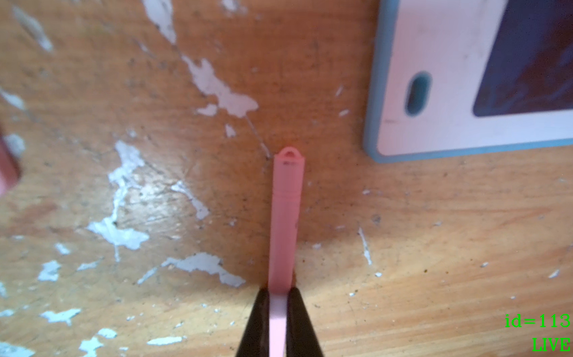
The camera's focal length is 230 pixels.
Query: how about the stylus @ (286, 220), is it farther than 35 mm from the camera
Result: Yes.
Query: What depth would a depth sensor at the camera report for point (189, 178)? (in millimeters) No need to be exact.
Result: Approx. 67 mm.
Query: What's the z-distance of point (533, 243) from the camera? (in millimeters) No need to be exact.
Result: Approx. 103 mm.
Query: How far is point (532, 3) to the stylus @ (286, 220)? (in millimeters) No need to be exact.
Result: Approx. 82 mm.
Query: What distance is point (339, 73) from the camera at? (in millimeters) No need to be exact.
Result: Approx. 60 mm.
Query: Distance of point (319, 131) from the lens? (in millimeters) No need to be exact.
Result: Approx. 66 mm.
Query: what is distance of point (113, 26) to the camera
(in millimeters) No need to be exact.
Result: Approx. 49 mm.
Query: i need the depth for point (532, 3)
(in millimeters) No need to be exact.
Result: Approx. 55 mm.
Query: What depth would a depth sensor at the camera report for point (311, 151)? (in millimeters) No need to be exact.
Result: Approx. 69 mm.
